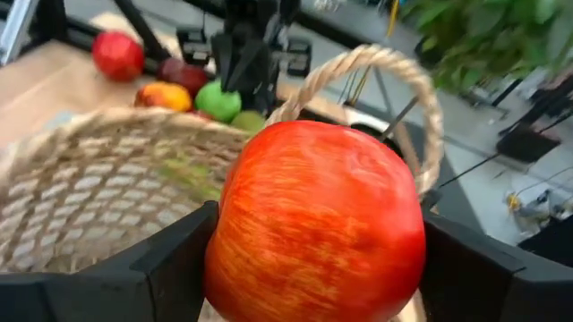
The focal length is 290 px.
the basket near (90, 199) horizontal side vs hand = Left.
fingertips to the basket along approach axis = 16cm.
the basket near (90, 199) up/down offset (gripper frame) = Down 8cm.
